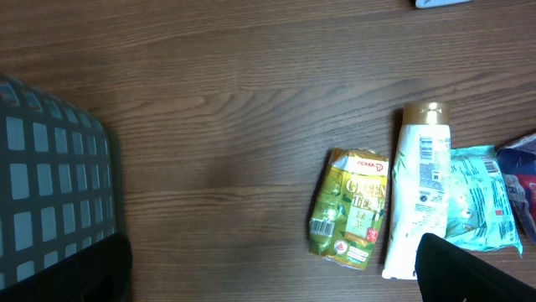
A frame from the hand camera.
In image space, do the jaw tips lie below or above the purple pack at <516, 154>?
The jaw tips appear below the purple pack at <516, 154> in the picture.

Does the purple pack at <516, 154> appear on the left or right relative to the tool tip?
Right, judging by the image.

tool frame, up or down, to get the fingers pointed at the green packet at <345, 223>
To aim directly at the green packet at <345, 223>, the end effector must shift, in its own frame, down.

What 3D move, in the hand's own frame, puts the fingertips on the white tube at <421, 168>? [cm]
The fingertips will meet the white tube at <421, 168> after a gripper-frame move of 17.4 centimeters to the right, 7.9 centimeters down and 19.8 centimeters forward.

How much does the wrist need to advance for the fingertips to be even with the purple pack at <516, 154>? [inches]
7.8 inches.

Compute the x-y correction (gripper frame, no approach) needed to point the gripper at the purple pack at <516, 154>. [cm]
To line the gripper up with the purple pack at <516, 154> in its own frame, it should move 27.7 centimeters to the right and 6.3 centimeters down.

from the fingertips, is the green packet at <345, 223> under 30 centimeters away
Yes.

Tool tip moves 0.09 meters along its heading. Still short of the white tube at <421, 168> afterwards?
Yes.

